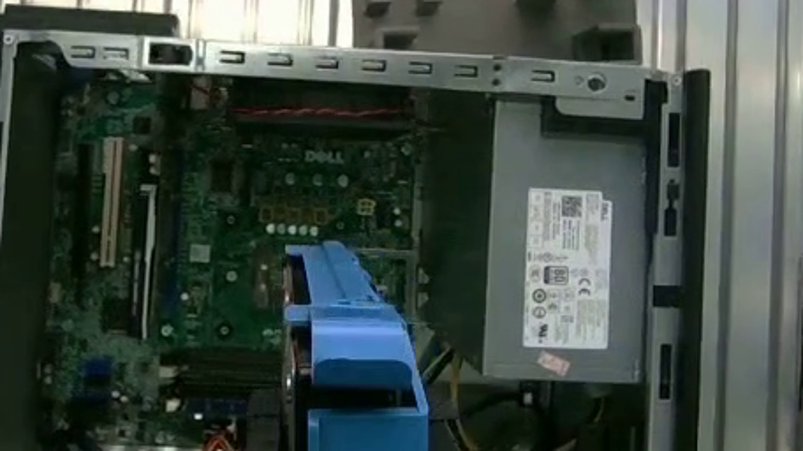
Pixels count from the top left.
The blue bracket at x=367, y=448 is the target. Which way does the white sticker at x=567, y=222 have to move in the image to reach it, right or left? left
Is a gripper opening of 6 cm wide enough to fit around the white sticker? yes
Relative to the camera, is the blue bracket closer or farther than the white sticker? closer
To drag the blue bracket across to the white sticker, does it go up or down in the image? up
